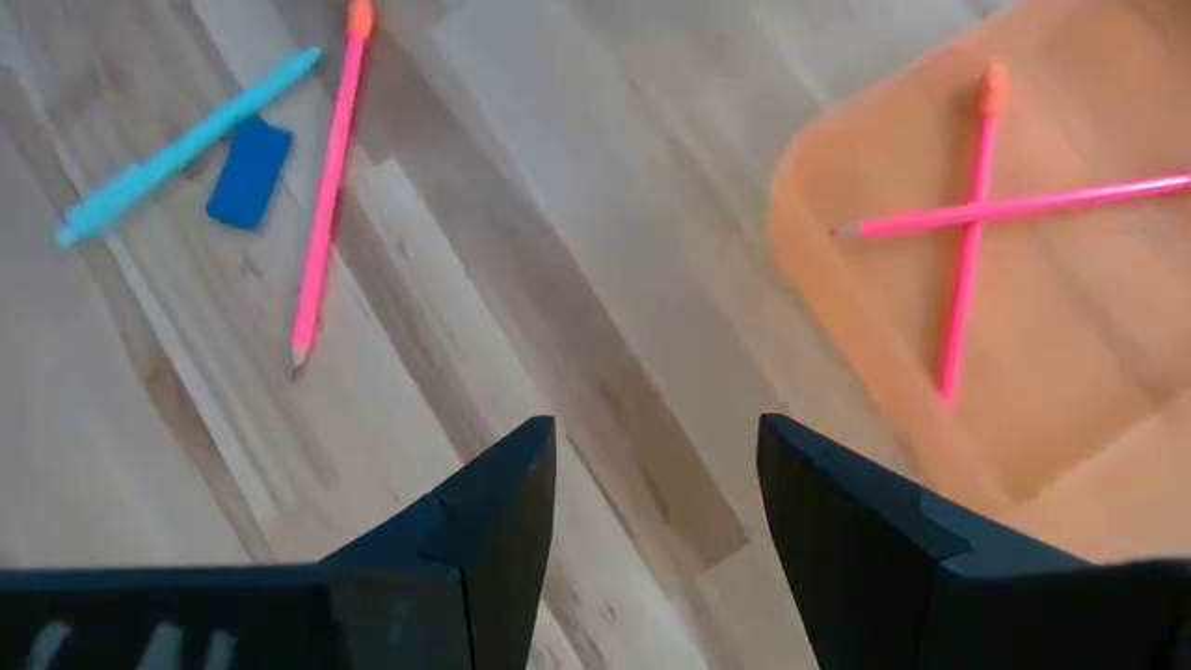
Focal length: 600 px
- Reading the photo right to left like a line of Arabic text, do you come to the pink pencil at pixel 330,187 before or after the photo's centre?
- After
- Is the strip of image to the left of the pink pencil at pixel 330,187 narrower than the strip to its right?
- Yes
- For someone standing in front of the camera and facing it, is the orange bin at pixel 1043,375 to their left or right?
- Left
